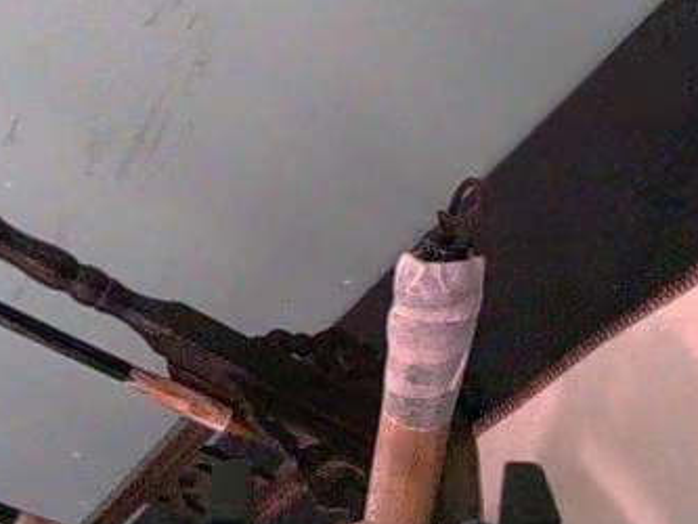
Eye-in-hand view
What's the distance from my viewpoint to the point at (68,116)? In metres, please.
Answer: Depth: 0.429 m.
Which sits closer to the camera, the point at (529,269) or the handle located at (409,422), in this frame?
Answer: The handle located at (409,422), it seems.
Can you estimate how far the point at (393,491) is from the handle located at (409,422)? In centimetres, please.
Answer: Estimated: 1.4 cm.
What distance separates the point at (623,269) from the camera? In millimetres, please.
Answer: Close to 301 mm.
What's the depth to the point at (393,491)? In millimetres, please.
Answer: About 145 mm from the camera.
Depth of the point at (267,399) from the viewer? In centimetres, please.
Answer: 27.8 cm, roughly.
